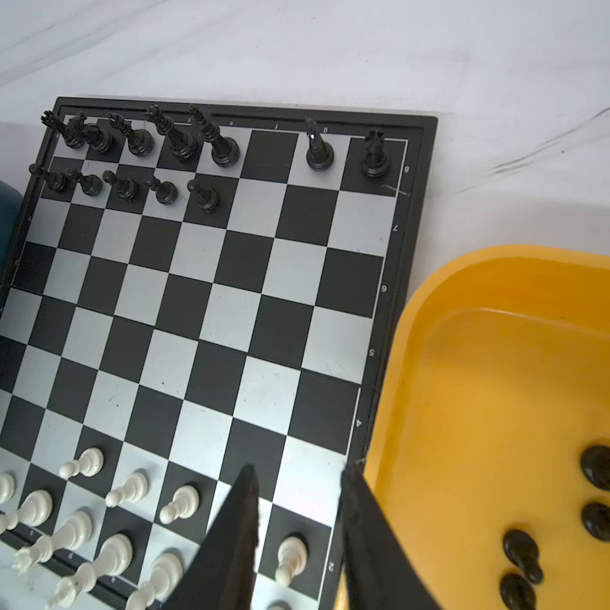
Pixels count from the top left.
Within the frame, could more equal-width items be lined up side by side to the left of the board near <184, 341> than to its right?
no
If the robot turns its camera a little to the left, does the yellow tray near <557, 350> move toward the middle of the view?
no
